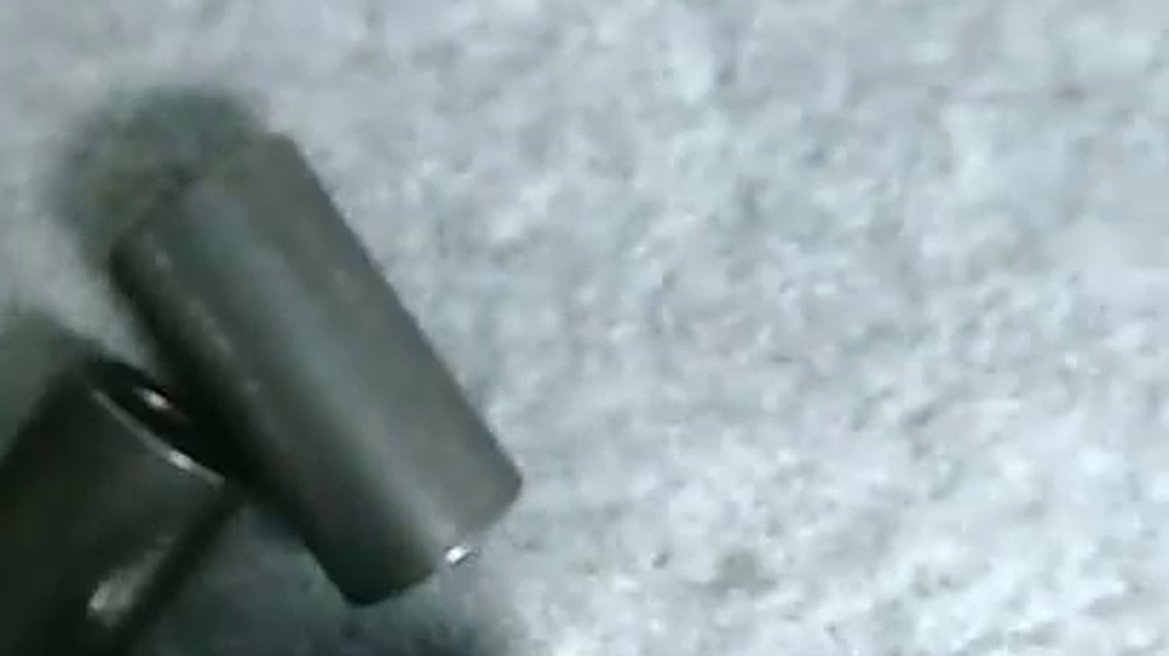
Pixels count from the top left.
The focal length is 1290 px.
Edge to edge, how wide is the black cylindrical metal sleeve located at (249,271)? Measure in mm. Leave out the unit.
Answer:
15
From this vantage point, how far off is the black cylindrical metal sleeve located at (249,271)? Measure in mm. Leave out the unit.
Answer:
87
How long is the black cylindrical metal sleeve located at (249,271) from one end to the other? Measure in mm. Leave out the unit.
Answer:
31
